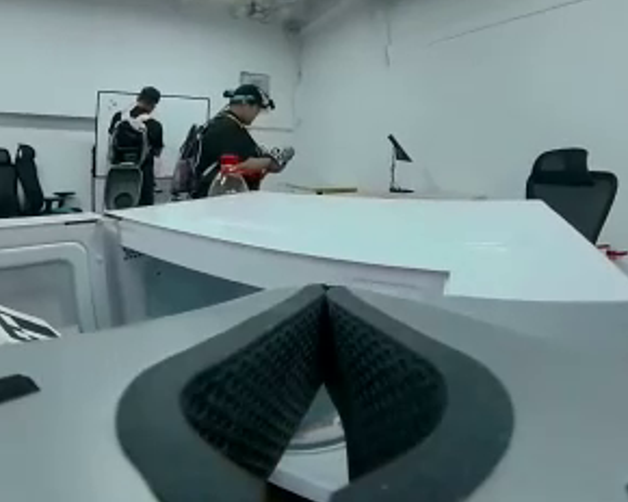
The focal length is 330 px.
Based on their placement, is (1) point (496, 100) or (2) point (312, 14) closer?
(1) point (496, 100)

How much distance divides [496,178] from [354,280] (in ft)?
8.515

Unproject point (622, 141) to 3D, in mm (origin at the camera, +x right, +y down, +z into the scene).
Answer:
(1981, -532, 1526)

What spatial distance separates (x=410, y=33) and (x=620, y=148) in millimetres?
2113

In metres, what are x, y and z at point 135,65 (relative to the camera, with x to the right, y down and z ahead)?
(-2.126, -1.965, 3.104)

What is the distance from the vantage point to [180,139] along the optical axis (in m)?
3.255

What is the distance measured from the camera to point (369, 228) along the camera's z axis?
0.276 m

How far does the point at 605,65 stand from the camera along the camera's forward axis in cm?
143.8

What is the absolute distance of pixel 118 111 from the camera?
9.527ft

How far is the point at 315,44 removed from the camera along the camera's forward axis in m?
3.709

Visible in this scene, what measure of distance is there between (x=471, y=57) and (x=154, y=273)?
9.203 feet

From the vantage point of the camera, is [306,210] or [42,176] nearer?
[306,210]

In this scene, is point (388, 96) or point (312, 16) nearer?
point (388, 96)

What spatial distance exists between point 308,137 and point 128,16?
2.738 metres

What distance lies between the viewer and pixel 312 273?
215 mm

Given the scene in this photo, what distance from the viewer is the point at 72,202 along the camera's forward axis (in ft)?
10.638

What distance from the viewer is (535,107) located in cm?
191.2

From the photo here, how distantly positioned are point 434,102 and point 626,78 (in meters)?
1.575

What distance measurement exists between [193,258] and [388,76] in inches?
128.78

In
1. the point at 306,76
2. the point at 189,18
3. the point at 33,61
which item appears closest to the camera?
the point at 33,61

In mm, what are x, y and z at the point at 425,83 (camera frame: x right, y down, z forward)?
(1030, -1478, 2591)

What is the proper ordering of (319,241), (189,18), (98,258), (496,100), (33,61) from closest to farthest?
(319,241), (98,258), (496,100), (33,61), (189,18)

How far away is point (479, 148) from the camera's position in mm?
2364
